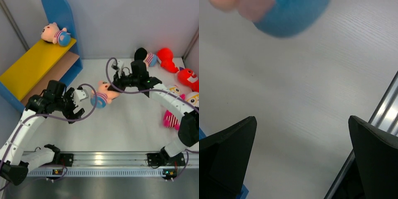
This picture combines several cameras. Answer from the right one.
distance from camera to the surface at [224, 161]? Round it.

Maybe 9 centimetres.

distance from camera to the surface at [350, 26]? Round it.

Maybe 32 centimetres.

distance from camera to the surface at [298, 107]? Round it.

Maybe 36 centimetres.

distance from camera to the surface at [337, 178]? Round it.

Maybe 38 centimetres.

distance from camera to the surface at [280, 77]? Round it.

Maybe 35 centimetres.

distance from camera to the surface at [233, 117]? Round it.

Maybe 37 centimetres.

